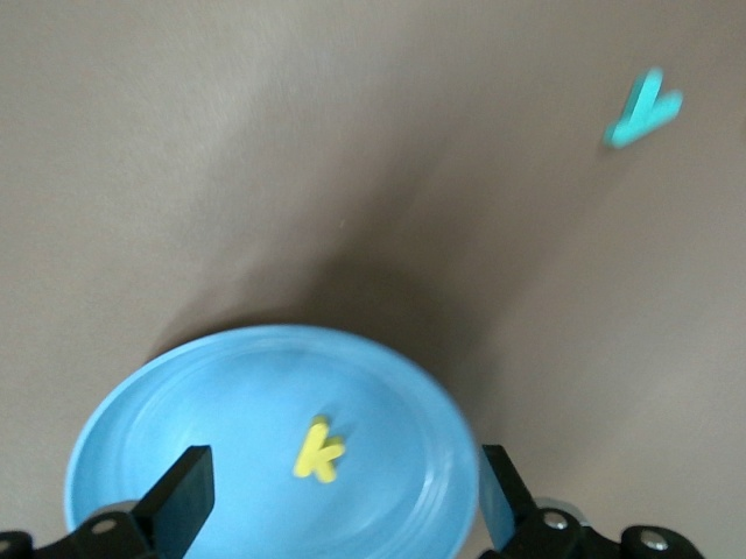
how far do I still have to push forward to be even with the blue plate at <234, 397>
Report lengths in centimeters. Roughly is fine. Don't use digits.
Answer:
Six centimetres.
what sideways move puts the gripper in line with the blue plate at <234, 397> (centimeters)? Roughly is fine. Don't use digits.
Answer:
Left six centimetres.
